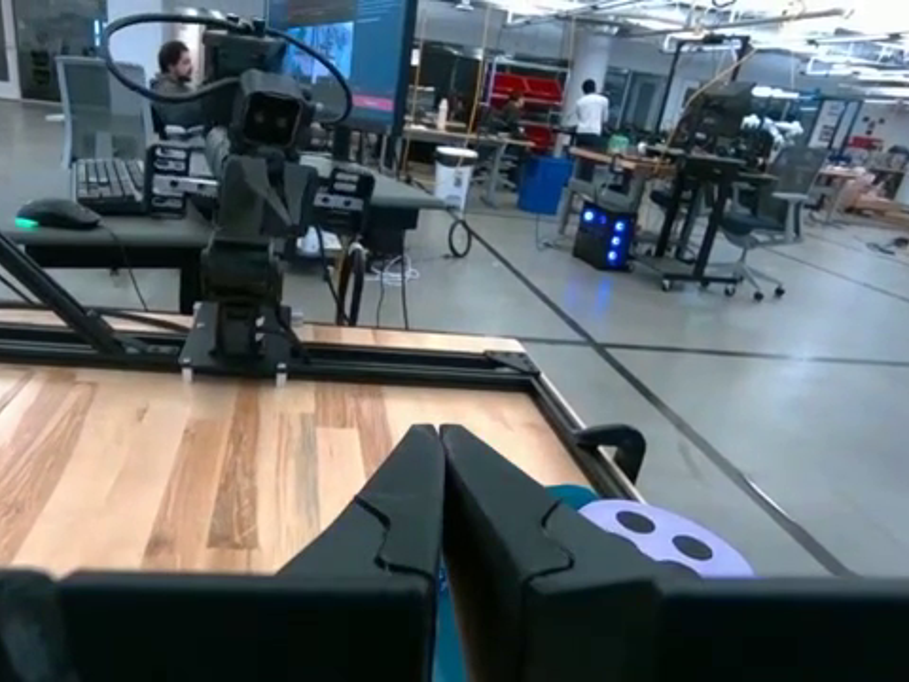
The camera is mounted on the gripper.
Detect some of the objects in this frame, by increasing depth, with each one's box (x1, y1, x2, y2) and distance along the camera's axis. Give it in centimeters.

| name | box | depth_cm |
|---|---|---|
| black computer mouse | [17, 199, 100, 229] | 94.8 |
| large monitor | [267, 0, 417, 131] | 99.2 |
| large monitor | [676, 81, 756, 152] | 412.1 |
| gray mesh chair | [720, 146, 828, 301] | 448.4 |
| black computer tower | [572, 201, 636, 271] | 468.3 |
| white bucket | [434, 146, 477, 208] | 537.7 |
| blue bin | [517, 155, 572, 216] | 561.4 |

